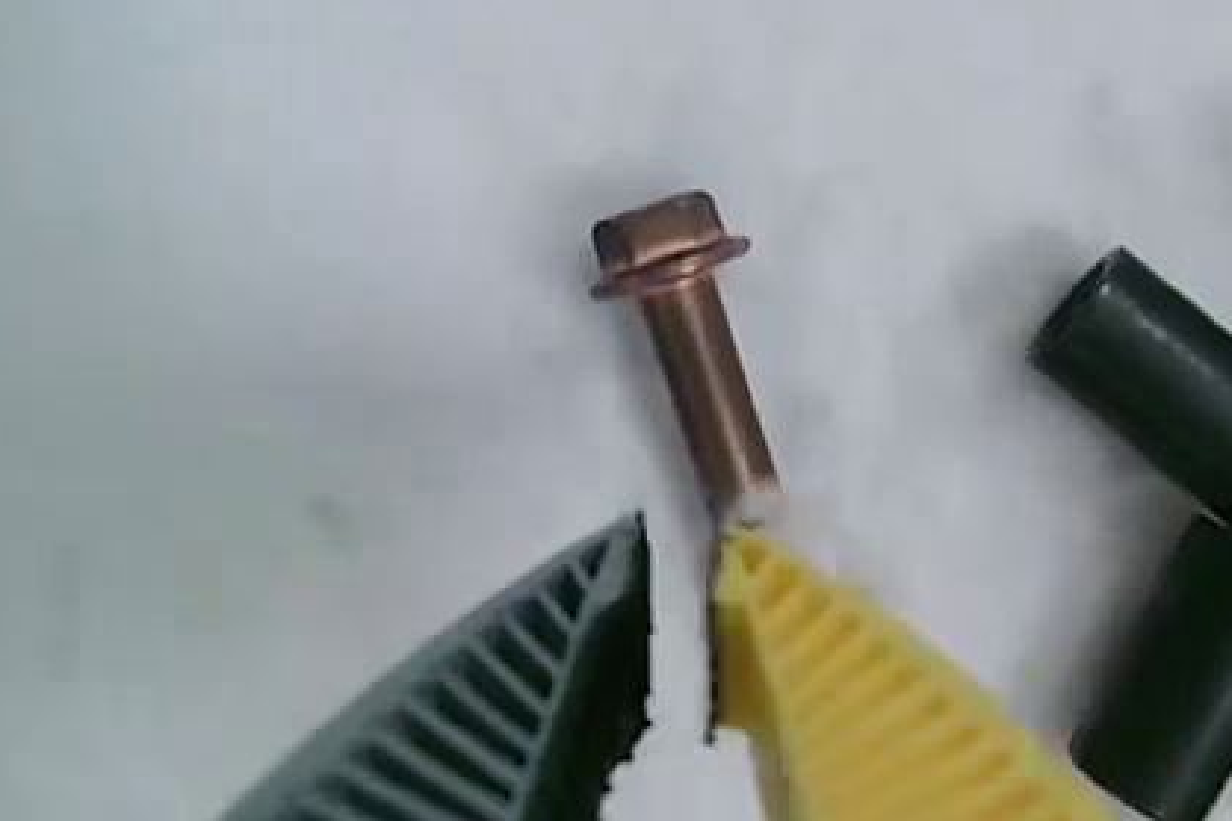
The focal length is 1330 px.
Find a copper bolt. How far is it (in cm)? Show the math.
Pixel: (698, 367)
Opposite edges: (639, 207), (776, 469)
Size in pixels = √((776 - 639)² + (469 - 207)²) = 296 px
Real size ≈ 3.7 cm
Distance from the camera = focal length × real size / size in pixels = 1330 × 3.7 / 296 = 16.6 cm
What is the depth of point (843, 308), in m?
0.170
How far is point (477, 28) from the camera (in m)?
0.172
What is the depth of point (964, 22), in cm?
16.8
